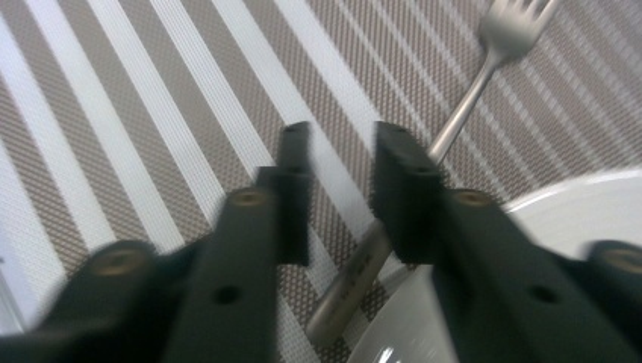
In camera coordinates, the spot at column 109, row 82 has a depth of 13.1 cm.
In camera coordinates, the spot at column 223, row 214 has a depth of 7.4 cm.
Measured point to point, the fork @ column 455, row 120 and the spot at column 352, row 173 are 4.6 cm apart.
